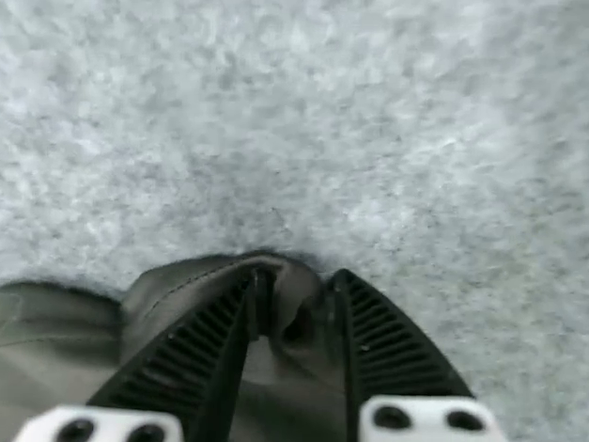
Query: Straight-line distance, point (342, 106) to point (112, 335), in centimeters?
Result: 9.6 cm
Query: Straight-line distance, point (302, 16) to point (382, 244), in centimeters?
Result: 6.0 cm
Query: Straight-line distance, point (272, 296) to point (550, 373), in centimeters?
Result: 9.3 cm
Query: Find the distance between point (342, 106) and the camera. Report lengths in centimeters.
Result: 9.7 cm
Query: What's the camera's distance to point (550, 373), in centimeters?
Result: 13.9 cm
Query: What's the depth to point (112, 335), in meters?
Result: 0.130 m
